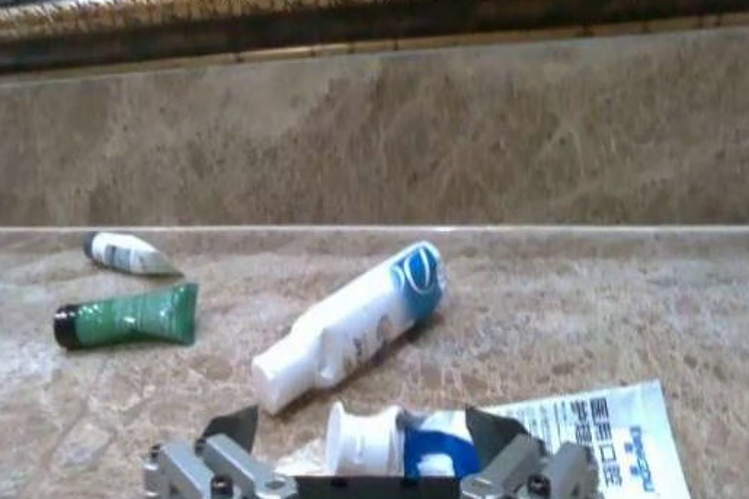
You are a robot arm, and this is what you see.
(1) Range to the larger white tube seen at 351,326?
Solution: 0.287 m
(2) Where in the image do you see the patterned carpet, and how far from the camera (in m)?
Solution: I can't spot any patterned carpet.
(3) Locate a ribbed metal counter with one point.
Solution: I don't see the ribbed metal counter anywhere in the frame.
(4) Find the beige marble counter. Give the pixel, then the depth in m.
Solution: 743,333, 0.298 m
